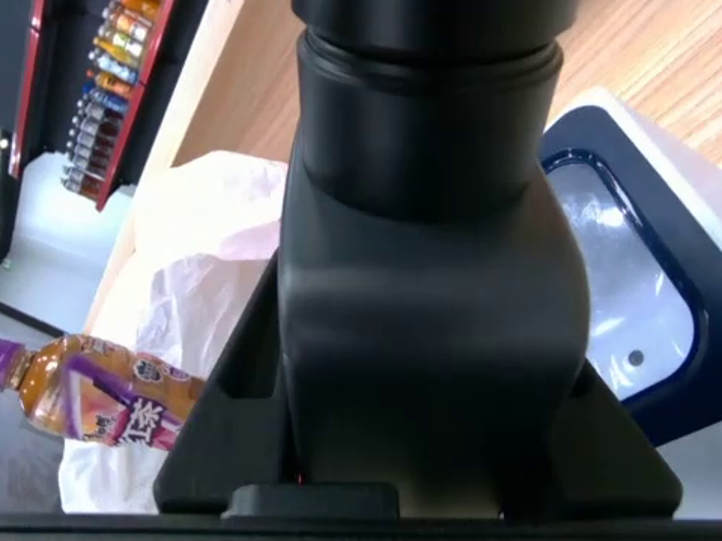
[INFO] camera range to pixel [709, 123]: 18.0 cm
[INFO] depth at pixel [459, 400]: 6.2 cm
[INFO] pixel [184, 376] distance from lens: 32.6 cm
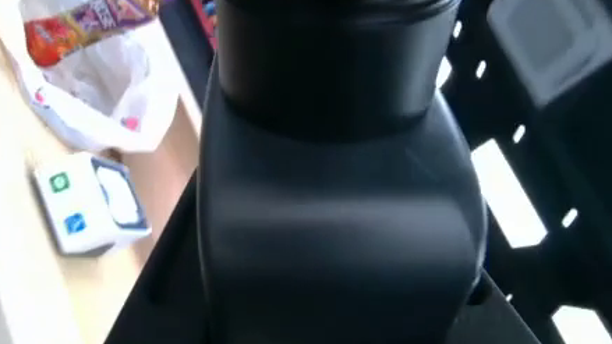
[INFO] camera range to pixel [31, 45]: 57.1 cm
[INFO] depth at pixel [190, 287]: 8.1 cm
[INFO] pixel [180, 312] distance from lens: 7.6 cm
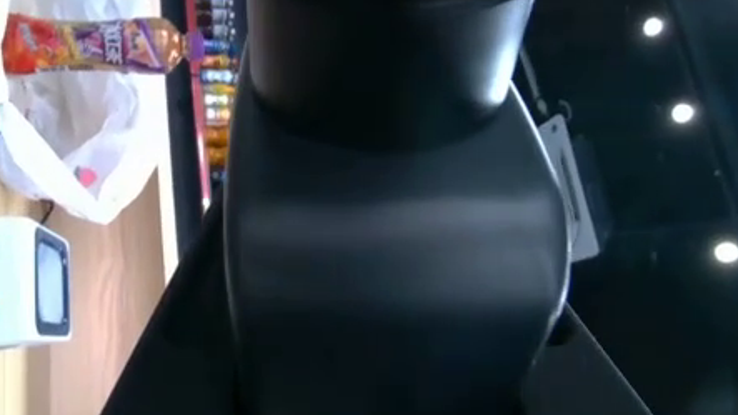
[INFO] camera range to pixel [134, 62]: 55.5 cm
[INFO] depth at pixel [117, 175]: 59.3 cm
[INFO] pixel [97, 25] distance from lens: 53.9 cm
